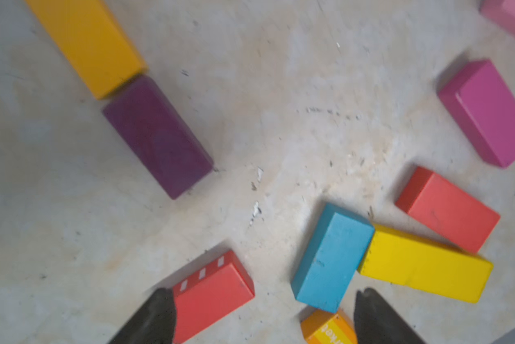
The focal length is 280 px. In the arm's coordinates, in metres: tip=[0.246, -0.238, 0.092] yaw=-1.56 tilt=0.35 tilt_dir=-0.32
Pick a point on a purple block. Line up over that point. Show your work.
Purple block: pixel (157, 136)
Where the gripper would land: (240, 206)
Offset right in the image ≈ -0.045 m
Offset up in the image ≈ 0.044 m
Image right, in the arm's axes = (cos(yaw), sin(yaw)) = (cos(-1.56), sin(-1.56)) = (0.011, -1.000)
Image up, in the arm's axes = (-sin(yaw), cos(yaw)) = (1.000, 0.011)
Move = offset right · image right + offset up · image up = -0.045 · (0.011, -1.000) + 0.044 · (1.000, 0.011) = (0.044, 0.045) m
Goal = tip + move = (0.246, -0.238) + (0.044, 0.045) = (0.290, -0.193) m
Length of the move = √(0.044² + 0.045²) = 0.063 m
Lined up already (within 0.02 m)? 0.063 ≥ 0.02, so no
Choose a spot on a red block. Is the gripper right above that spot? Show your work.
Red block: pixel (212, 296)
Where the gripper would land: (240, 206)
Offset right in the image ≈ -0.019 m
Offset up in the image ≈ -0.047 m
Image right, in the arm's axes = (cos(yaw), sin(yaw)) = (cos(-1.56), sin(-1.56)) = (0.011, -1.000)
Image up, in the arm's axes = (-sin(yaw), cos(yaw)) = (1.000, 0.011)
Move = offset right · image right + offset up · image up = -0.019 · (0.011, -1.000) + (-0.047) · (1.000, 0.011) = (-0.047, 0.018) m
Goal = tip + move = (0.246, -0.238) + (-0.047, 0.018) = (0.199, -0.220) m
Length of the move = √((-0.047)² + 0.018²) = 0.050 m
Lined up (within 0.02 m)? 0.050 ≥ 0.02, so no
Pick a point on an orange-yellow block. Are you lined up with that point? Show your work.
Orange-yellow block: pixel (80, 25)
Where the gripper would land: (240, 206)
Offset right in the image ≈ -0.078 m
Offset up in the image ≈ 0.095 m
Image right, in the arm's axes = (cos(yaw), sin(yaw)) = (cos(-1.56), sin(-1.56)) = (0.011, -1.000)
Image up, in the arm's axes = (-sin(yaw), cos(yaw)) = (1.000, 0.011)
Move = offset right · image right + offset up · image up = -0.078 · (0.011, -1.000) + 0.095 · (1.000, 0.011) = (0.094, 0.079) m
Goal = tip + move = (0.246, -0.238) + (0.094, 0.079) = (0.340, -0.159) m
Length of the move = √(0.094² + 0.079²) = 0.123 m
Lined up (within 0.02 m)? 0.123 ≥ 0.02, so no
